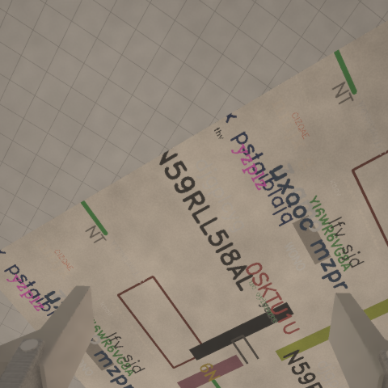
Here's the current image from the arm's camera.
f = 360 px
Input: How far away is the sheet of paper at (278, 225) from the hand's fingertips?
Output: 2.8 inches
